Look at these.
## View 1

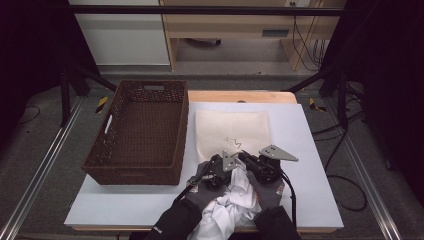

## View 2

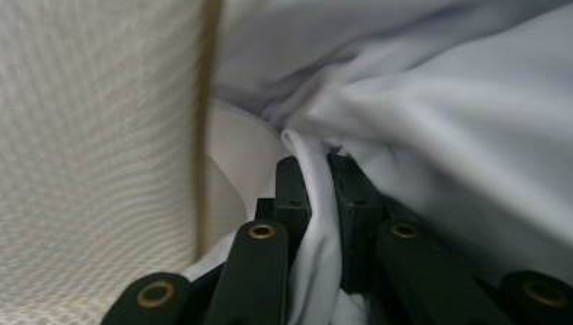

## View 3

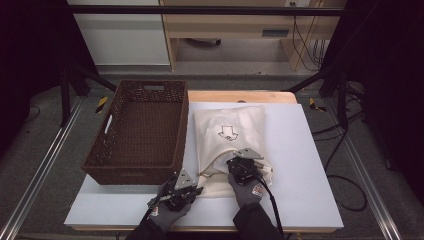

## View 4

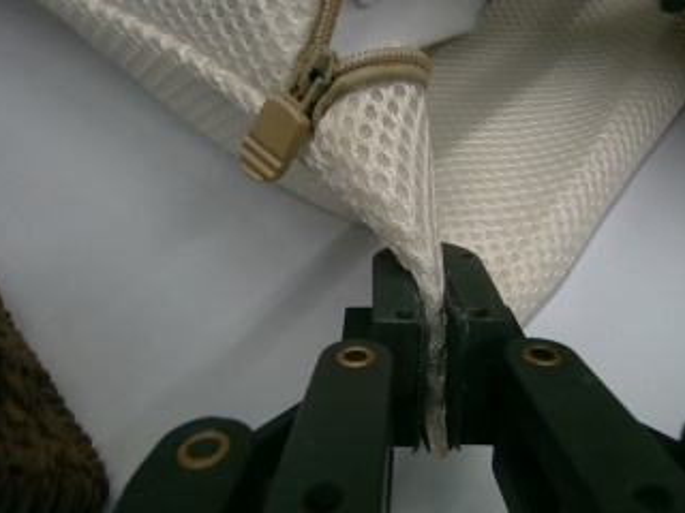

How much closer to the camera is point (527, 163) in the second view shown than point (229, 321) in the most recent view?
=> 5.5 centimeters
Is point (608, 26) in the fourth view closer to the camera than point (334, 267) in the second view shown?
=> no
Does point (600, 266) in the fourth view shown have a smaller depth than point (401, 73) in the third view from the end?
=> no
